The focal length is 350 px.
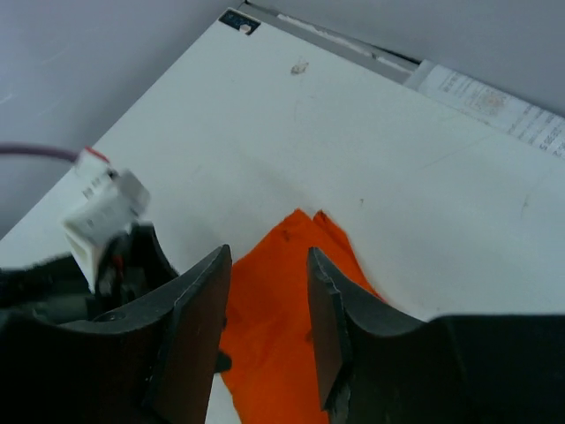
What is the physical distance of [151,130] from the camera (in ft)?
2.087

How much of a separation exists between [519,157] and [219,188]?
1.273 ft

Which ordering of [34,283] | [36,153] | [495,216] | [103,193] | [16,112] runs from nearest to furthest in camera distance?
1. [103,193]
2. [34,283]
3. [495,216]
4. [16,112]
5. [36,153]

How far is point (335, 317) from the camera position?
0.081 meters

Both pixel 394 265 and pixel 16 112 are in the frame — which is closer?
pixel 394 265

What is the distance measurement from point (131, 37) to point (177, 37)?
0.310 ft

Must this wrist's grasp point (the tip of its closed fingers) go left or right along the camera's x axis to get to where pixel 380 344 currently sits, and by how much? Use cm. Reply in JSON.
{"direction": "right", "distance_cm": 2.0}

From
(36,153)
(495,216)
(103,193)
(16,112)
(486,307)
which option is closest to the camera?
(103,193)

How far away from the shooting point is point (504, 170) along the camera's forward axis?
1.259 feet

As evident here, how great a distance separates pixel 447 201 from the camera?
0.394 meters

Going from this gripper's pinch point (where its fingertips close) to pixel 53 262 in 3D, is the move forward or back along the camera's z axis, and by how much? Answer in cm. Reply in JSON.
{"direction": "forward", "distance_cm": 10.6}

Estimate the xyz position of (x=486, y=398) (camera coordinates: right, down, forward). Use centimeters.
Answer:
(1.8, 1.6, 3.1)

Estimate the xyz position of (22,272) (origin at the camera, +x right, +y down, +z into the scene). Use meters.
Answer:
(-0.185, 0.039, 0.243)

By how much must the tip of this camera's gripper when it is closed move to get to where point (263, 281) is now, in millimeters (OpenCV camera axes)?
(-17, 61, 273)

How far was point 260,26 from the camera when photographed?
64.0 cm

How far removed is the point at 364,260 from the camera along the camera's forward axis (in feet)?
1.320

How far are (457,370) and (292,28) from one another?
679 millimetres

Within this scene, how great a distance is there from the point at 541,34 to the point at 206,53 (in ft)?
1.771

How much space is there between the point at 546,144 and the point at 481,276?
0.173 m

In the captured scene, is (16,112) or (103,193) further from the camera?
(16,112)

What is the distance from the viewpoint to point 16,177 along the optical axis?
2.211ft

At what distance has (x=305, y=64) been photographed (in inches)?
22.01

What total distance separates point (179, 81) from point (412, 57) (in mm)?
422

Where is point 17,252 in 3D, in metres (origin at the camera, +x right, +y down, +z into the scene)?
(-0.499, 0.065, 0.642)

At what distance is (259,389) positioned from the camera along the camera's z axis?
1.250ft

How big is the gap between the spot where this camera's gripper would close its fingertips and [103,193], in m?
0.129

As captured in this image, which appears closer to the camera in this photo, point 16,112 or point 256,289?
point 256,289
